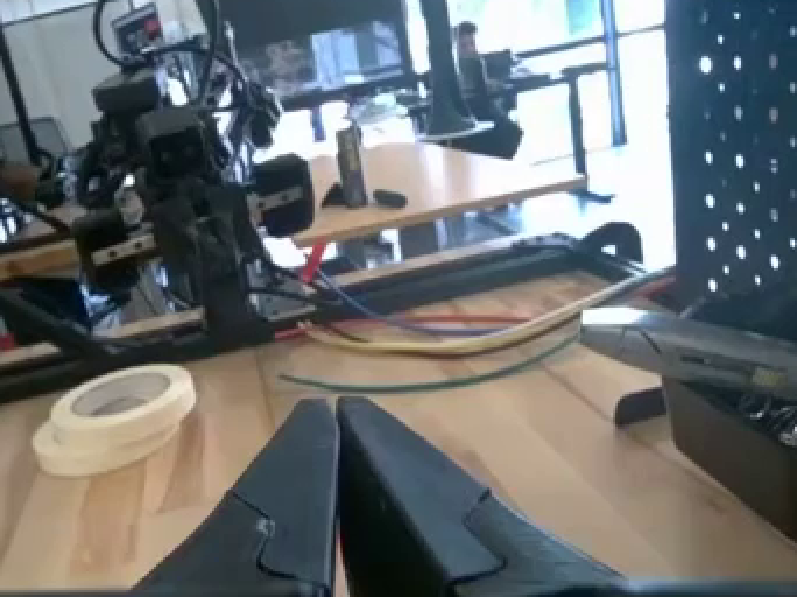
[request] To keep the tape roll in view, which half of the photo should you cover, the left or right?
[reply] right
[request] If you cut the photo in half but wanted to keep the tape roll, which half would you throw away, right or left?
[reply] right
